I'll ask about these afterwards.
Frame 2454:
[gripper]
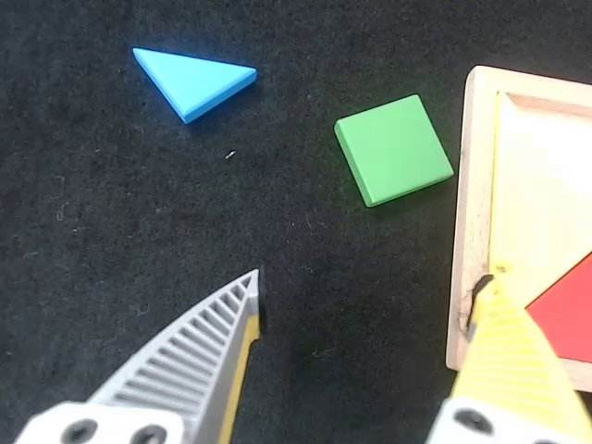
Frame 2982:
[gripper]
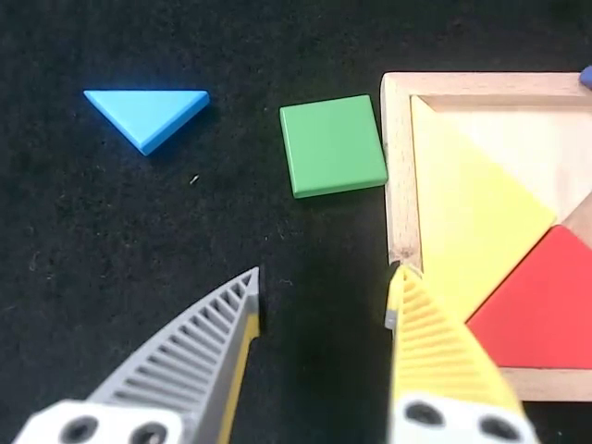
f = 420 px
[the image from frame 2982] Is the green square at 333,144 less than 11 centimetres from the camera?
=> no
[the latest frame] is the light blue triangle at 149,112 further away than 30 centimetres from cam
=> no
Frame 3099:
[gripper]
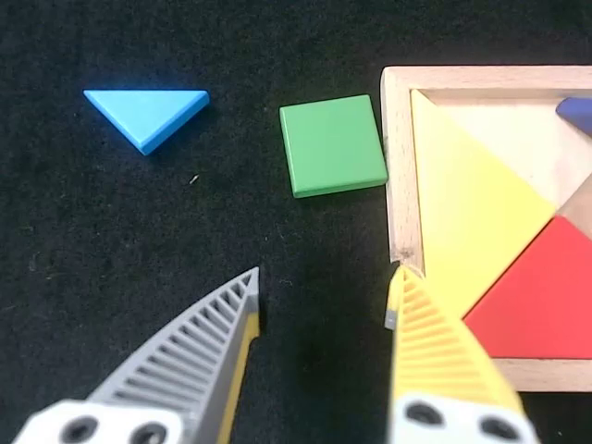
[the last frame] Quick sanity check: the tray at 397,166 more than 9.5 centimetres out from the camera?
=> yes
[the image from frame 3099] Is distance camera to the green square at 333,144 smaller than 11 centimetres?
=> no
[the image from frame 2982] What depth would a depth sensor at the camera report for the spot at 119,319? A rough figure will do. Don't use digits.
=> fifteen centimetres
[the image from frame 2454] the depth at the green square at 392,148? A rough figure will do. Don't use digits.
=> sixteen centimetres
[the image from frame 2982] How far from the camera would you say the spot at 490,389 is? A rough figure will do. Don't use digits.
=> eight centimetres
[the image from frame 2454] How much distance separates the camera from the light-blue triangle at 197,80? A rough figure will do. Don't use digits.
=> sixteen centimetres
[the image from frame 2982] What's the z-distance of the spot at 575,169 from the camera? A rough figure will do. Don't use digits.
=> sixteen centimetres
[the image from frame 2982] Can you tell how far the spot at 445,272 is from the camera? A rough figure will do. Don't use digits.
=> fifteen centimetres
